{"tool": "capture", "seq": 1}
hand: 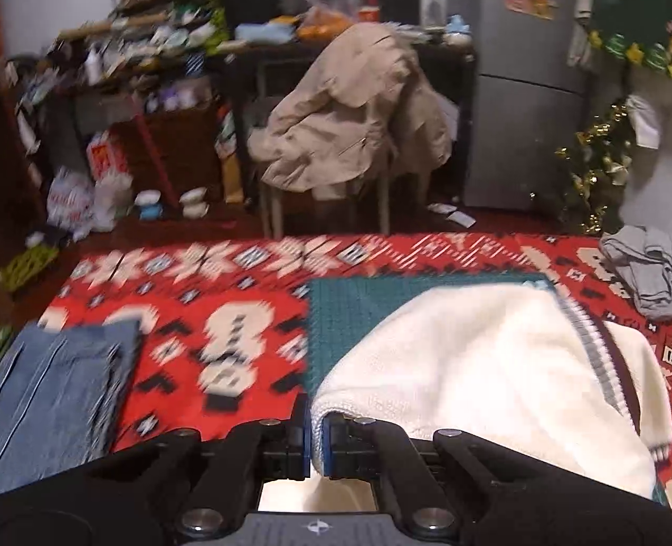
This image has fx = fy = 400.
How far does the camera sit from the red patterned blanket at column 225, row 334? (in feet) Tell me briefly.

Somewhere near 1.2 feet.

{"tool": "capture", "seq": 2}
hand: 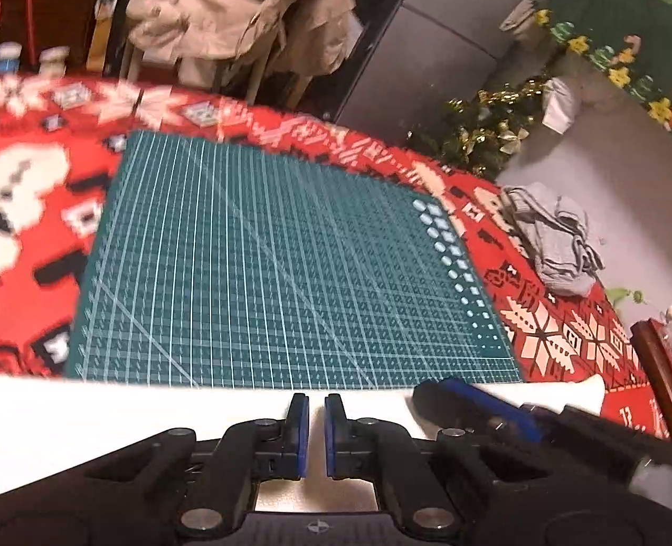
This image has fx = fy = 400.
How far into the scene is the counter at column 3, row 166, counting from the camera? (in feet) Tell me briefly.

Close to 0.6 feet.

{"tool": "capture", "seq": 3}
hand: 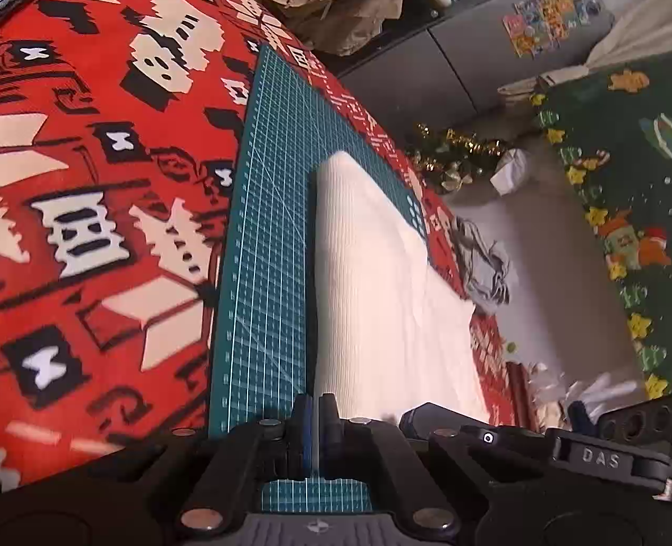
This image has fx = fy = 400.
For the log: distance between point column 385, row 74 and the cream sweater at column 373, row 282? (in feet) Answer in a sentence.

I get 5.0 feet.

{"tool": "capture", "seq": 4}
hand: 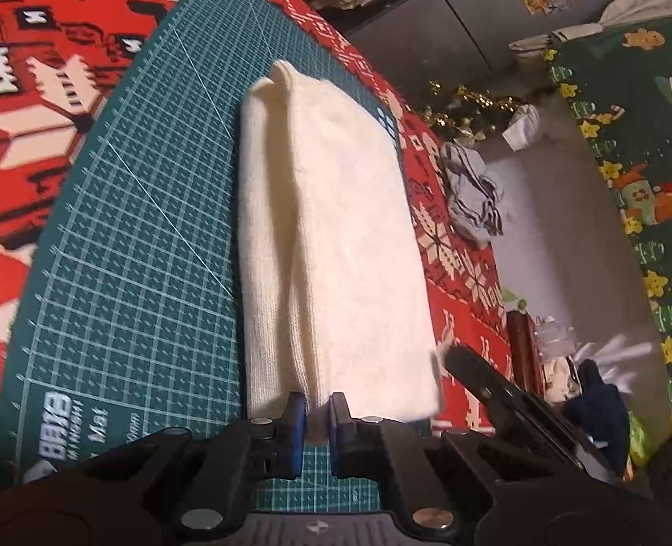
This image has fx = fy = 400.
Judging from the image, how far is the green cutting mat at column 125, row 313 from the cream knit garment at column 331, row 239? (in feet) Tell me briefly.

About 0.3 feet, straight-line.

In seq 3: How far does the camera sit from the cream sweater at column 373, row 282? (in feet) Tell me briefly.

Roughly 0.8 feet.

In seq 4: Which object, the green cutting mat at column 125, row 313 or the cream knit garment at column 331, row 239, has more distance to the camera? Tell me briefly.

The cream knit garment, by depth.

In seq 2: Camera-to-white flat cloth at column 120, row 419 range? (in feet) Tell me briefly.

Close to 0.4 feet.

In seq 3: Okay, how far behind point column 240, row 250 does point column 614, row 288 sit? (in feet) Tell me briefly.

Something like 2.7 feet.

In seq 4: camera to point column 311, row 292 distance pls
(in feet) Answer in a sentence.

It's roughly 0.6 feet from the lens.

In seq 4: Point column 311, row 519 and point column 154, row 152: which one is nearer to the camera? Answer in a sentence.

The closer one is point column 311, row 519.

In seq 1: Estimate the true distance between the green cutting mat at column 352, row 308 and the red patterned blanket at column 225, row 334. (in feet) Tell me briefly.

~0.4 feet

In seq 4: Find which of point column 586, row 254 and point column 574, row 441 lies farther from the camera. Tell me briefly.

Looks like point column 586, row 254.

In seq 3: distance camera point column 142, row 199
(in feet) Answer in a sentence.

It's 0.5 feet away.

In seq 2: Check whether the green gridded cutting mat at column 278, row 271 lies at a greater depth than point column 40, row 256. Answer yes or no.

Yes

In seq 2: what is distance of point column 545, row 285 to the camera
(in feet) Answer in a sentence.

It's roughly 1.3 feet from the lens.

